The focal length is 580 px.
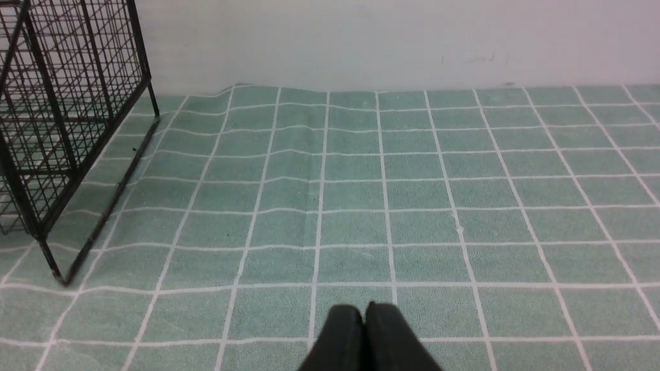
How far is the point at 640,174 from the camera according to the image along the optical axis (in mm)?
434

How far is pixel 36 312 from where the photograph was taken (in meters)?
0.345

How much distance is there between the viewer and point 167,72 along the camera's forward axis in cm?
56.5

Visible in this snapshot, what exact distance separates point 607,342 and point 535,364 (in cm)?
4.4

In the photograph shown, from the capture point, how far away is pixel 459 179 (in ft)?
1.444

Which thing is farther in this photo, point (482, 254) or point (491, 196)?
point (491, 196)

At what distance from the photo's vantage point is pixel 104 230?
0.408 metres

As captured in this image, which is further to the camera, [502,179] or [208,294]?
[502,179]

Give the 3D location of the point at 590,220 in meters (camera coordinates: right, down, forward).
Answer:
(0.178, 0.024, 0.392)

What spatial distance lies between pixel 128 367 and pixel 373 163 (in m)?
0.241

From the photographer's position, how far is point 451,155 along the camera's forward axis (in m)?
0.471

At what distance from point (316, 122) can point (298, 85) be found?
0.065m

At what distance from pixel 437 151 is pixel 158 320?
0.258 meters

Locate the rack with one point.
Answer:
(38, 85)

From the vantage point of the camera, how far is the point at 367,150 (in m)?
0.483

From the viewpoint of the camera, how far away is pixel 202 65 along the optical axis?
0.560 metres

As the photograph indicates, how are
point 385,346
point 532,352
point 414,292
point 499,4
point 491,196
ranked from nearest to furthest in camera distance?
point 385,346 → point 532,352 → point 414,292 → point 491,196 → point 499,4

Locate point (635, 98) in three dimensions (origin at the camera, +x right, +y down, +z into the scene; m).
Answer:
(0.282, -0.080, 0.532)
